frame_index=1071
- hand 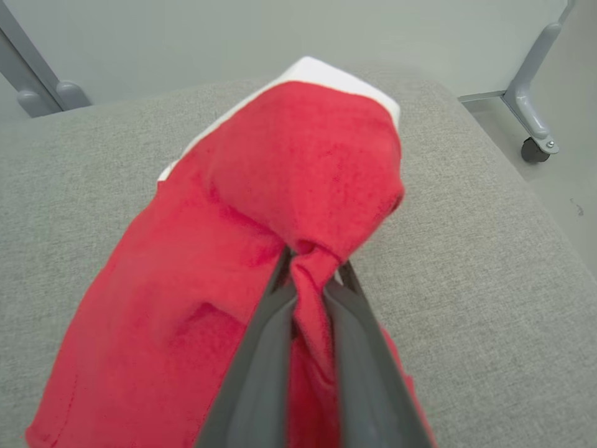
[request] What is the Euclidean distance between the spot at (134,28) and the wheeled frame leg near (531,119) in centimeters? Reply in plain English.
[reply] Measured point to point, the spot at (134,28) and the wheeled frame leg near (531,119) are 83.7 centimeters apart.
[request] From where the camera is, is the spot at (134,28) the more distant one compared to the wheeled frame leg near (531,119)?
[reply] no
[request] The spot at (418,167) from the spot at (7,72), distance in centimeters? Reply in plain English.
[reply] Going straight from the spot at (418,167) to the spot at (7,72) covers 64.5 centimeters.
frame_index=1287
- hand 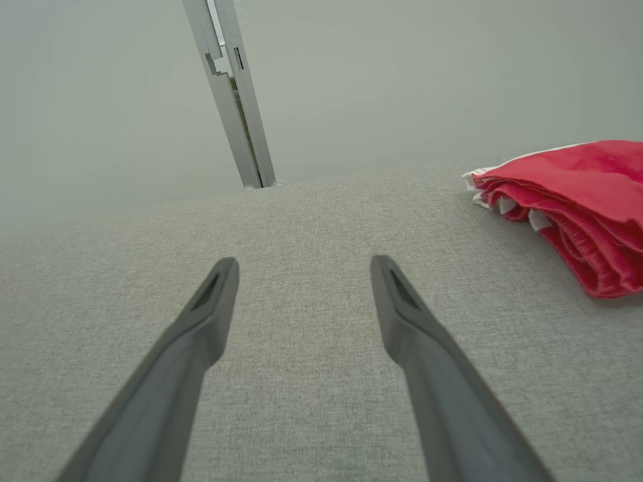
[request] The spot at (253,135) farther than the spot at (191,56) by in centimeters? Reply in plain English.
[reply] Compared with the spot at (191,56), the spot at (253,135) is farther from the lens by 8.8 centimeters.
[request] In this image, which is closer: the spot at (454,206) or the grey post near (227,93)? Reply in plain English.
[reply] Comparing the spot at (454,206) and the grey post near (227,93), the smaller distance from the camera belongs to the spot at (454,206).
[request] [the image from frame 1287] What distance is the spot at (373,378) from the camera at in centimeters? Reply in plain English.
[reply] From the lens, the spot at (373,378) is about 17.9 centimeters away.
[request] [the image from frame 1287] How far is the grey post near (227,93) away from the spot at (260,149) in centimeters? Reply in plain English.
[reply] The segment joining the grey post near (227,93) and the spot at (260,149) has a length of 12.3 centimeters.
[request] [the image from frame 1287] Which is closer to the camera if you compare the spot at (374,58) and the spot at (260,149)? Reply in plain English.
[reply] Between the spot at (374,58) and the spot at (260,149), the one that comes first in depth is the spot at (374,58).
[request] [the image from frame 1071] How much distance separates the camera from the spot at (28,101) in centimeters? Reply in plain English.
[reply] Seen from the camera, the spot at (28,101) lies at a depth of 51.8 centimeters.
